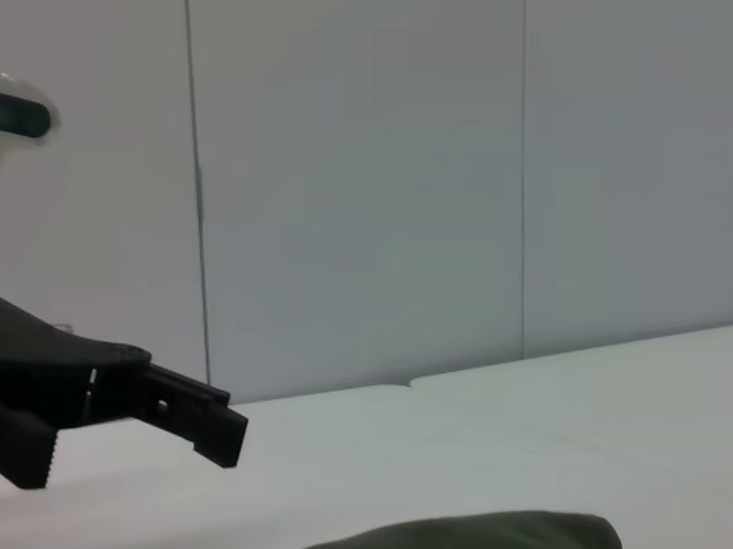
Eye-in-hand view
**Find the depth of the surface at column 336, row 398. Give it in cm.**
91.5 cm

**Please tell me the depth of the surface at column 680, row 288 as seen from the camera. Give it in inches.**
47.6 in

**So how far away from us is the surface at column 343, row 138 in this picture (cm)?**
93.2 cm

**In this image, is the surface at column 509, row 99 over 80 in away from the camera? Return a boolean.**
false

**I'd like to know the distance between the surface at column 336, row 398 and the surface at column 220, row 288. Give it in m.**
0.159 m

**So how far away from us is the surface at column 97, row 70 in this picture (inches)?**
31.8 in

